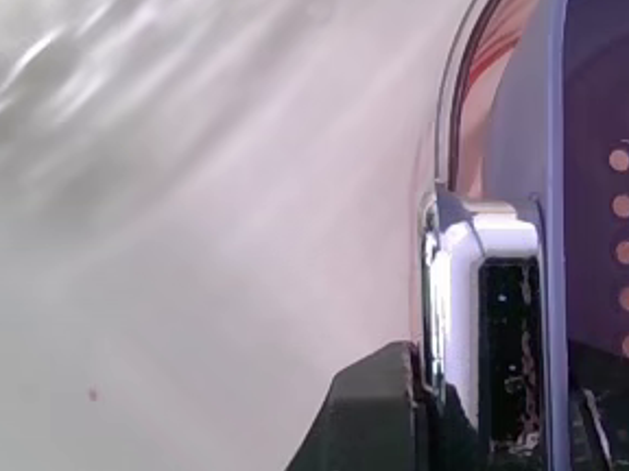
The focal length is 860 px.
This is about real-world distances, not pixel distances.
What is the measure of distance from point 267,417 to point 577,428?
0.127m

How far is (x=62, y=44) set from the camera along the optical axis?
0.199 m

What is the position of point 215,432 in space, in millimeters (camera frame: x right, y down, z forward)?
(-22, 44, 192)

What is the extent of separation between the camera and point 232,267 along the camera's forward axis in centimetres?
19.4

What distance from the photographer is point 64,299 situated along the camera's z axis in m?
0.194

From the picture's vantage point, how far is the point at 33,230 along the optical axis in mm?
196

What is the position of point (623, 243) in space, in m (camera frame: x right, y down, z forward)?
(0.051, 0.001, 0.136)

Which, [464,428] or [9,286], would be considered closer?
[464,428]

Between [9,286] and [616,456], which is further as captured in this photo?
[9,286]

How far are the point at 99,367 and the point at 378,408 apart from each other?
12.8cm

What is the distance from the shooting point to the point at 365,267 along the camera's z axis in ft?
0.635

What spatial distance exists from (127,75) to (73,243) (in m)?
0.039

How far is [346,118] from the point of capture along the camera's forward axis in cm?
19.6

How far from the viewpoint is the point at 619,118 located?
0.137 m

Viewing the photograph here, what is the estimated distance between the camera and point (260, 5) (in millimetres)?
198

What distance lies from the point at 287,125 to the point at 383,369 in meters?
0.119

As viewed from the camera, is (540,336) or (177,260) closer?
(540,336)

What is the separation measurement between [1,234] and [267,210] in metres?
0.058

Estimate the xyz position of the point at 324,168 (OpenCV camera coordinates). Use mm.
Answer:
(3, -15, 196)

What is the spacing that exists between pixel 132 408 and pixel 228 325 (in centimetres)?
2.8

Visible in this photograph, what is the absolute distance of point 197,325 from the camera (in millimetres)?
194
